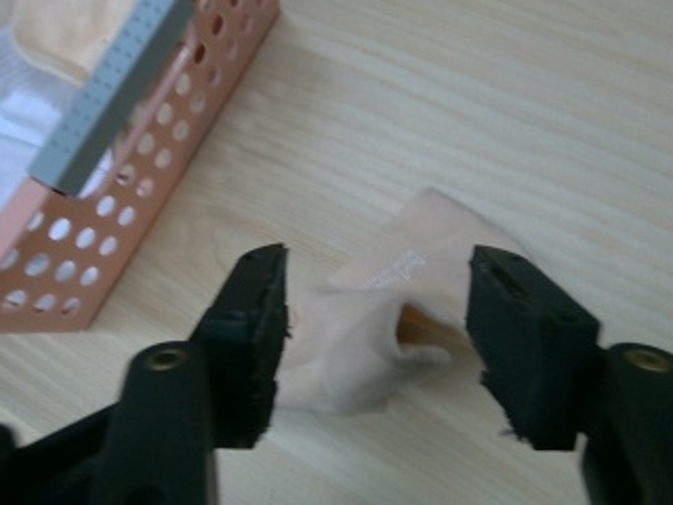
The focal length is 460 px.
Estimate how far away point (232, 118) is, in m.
0.23
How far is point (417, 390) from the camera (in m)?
0.19
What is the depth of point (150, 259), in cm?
21.7
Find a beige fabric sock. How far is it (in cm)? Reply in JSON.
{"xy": [350, 362], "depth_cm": 17.5}
